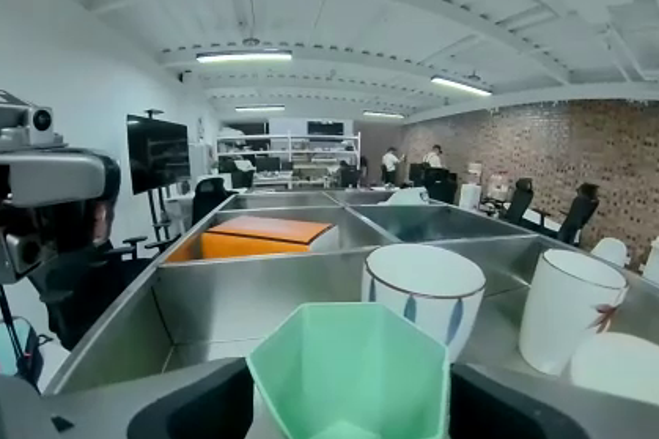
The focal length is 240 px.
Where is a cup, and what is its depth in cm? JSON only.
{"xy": [403, 272], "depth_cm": 15.1}
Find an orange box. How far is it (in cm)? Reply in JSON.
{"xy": [242, 236], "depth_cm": 26.2}
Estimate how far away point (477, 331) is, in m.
0.227
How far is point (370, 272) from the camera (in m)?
0.135
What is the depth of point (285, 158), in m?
5.452
